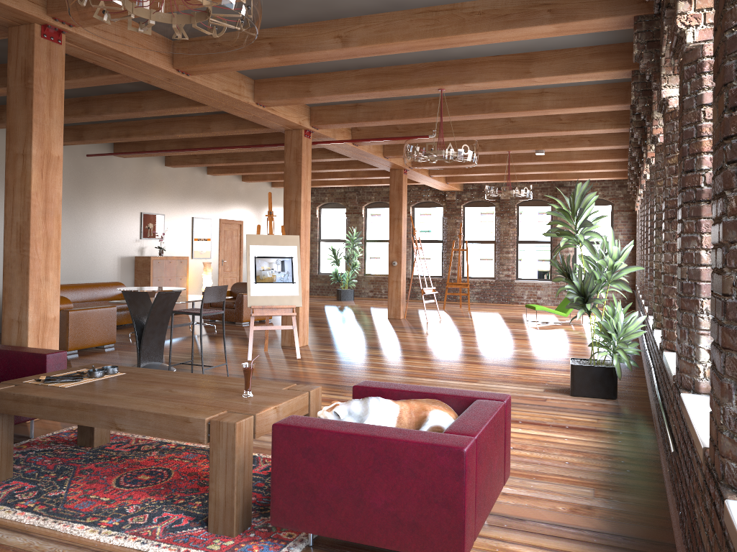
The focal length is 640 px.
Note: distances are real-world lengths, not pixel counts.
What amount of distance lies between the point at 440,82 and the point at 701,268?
4181 mm

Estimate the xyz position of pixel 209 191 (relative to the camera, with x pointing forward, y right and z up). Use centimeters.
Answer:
(1500, -373, 130)

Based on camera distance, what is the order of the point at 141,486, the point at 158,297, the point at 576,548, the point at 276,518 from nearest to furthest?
the point at 276,518
the point at 576,548
the point at 141,486
the point at 158,297

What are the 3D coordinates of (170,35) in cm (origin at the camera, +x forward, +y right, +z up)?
(314, -98, 104)

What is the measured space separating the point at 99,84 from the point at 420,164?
360 cm

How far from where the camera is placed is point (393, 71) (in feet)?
22.7

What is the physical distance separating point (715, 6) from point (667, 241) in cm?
279

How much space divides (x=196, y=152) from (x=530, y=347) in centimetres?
671

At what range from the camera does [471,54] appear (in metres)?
6.51

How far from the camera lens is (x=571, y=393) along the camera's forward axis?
613 centimetres

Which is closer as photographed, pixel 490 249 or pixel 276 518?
pixel 276 518

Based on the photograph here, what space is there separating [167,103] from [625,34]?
211 inches

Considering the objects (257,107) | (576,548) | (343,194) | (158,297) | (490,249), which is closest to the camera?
(576,548)

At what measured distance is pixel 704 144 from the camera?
308 centimetres

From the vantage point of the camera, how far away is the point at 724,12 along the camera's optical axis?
191 cm

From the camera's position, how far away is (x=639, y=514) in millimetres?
3336

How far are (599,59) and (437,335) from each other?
18.4ft

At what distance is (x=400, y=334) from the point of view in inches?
417

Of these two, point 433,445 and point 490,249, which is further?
point 490,249

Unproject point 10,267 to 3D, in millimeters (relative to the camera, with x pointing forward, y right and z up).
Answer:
(4960, -2786, -165)

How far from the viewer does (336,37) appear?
557 cm

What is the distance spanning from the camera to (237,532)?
296 cm

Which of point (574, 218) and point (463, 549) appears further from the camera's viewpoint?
point (574, 218)
